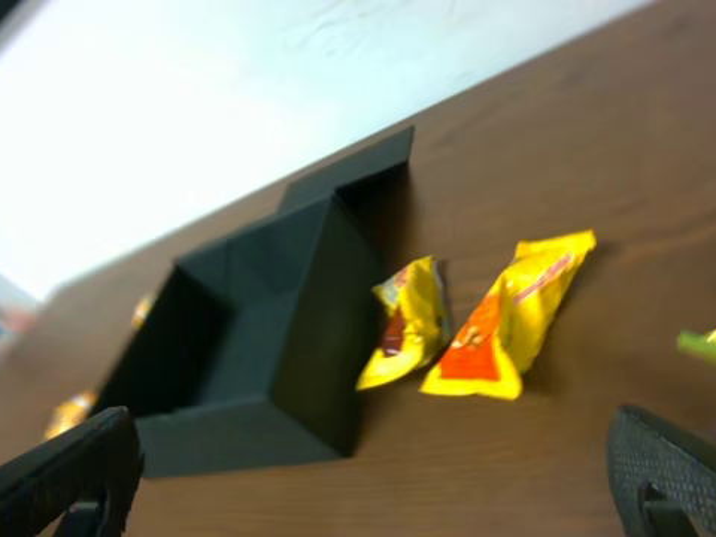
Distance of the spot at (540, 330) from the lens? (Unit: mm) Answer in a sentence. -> The distance between the lens and the spot at (540, 330) is 275 mm.
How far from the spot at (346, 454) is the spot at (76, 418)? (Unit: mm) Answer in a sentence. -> A straight line from the spot at (76, 418) to the spot at (346, 454) would be 333 mm long.
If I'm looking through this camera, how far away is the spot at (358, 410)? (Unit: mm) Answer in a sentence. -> Looking through the camera, the spot at (358, 410) is about 321 mm away.
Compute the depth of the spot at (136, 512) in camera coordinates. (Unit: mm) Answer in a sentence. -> From the viewpoint of this photo, the spot at (136, 512) is 378 mm away.
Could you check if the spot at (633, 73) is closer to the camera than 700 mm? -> Yes.
